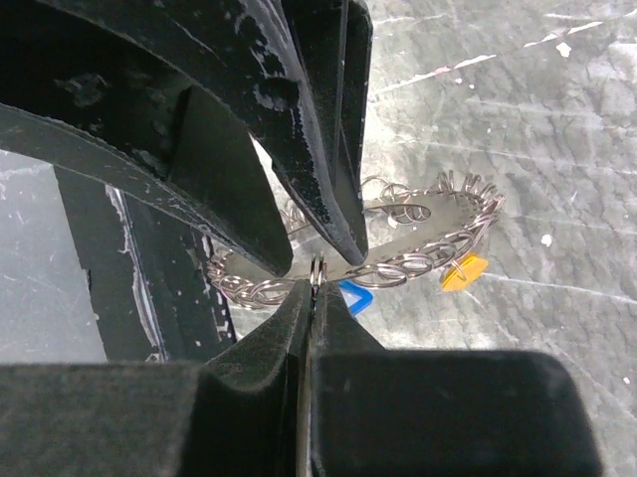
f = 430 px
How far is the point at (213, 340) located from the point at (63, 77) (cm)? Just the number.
27.3

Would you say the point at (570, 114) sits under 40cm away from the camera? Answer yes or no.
yes

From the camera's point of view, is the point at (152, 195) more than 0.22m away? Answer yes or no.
no

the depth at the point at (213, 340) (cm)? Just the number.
33.5

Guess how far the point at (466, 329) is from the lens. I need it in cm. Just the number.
27.8

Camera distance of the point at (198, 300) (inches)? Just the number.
13.0

